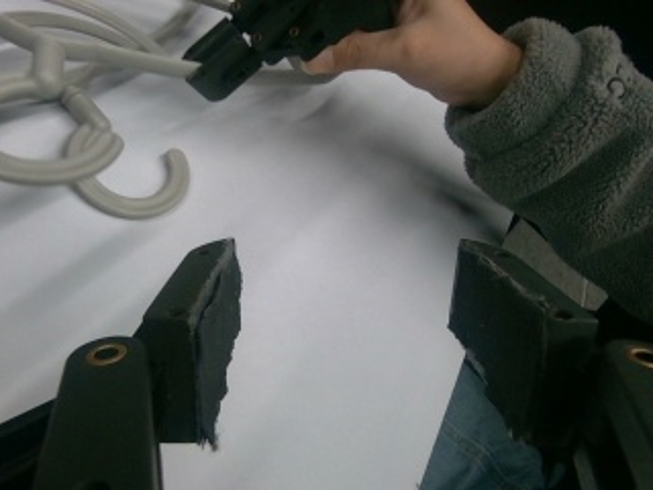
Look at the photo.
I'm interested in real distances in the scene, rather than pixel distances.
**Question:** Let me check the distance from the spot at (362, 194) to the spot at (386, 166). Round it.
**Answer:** Roughly 5 centimeters in a straight line.

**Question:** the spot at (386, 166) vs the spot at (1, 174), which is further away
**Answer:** The spot at (386, 166), by depth.

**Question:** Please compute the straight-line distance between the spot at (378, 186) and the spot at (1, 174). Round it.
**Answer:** About 25 centimeters.

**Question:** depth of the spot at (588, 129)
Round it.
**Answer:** Estimated at 28 centimeters.

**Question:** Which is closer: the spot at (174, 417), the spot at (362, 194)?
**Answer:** Should be the spot at (174, 417).

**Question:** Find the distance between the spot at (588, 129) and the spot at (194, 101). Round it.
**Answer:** About 25 centimeters apart.

